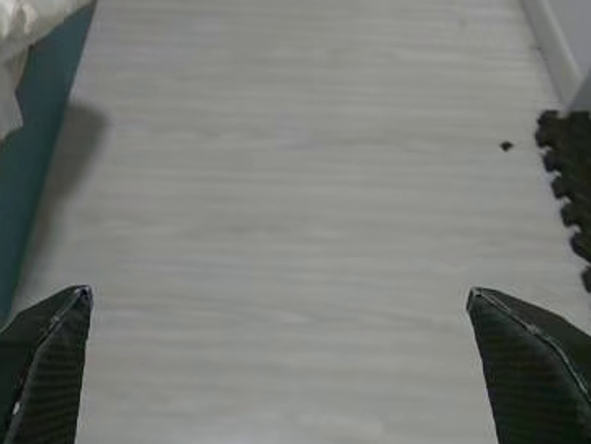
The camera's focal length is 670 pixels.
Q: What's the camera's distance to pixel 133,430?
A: Roughly 80.7 centimetres from the viewpoint.
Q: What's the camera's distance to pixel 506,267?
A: Roughly 99.9 centimetres from the viewpoint.
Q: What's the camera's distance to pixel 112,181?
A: Roughly 102.3 centimetres from the viewpoint.
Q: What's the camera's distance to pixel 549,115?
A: Roughly 117.9 centimetres from the viewpoint.
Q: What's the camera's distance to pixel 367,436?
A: Roughly 83.7 centimetres from the viewpoint.
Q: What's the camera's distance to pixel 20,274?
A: Roughly 90.6 centimetres from the viewpoint.
